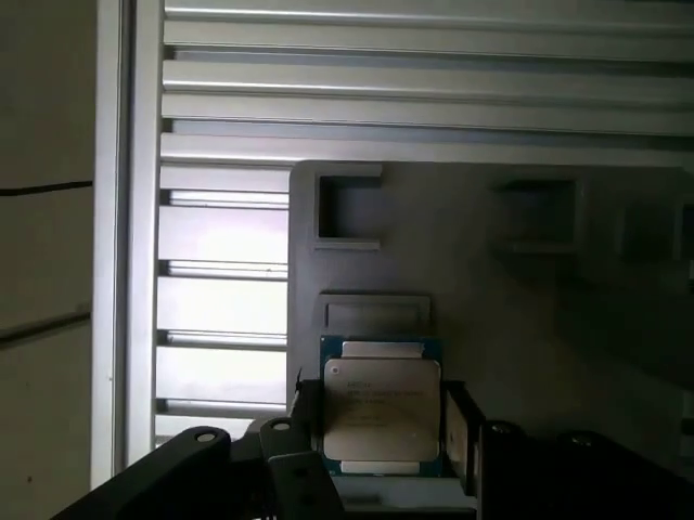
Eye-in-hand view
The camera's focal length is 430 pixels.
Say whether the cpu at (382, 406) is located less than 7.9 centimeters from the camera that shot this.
Nope.
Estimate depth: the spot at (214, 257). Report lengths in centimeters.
It's about 23.9 centimeters away.
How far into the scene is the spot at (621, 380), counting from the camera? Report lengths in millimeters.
Roughly 234 millimeters.
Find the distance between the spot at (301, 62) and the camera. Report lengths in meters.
Roughly 0.235 meters.
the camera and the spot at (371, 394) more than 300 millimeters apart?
Nope.
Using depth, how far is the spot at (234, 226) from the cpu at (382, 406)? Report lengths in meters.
About 0.134 meters.
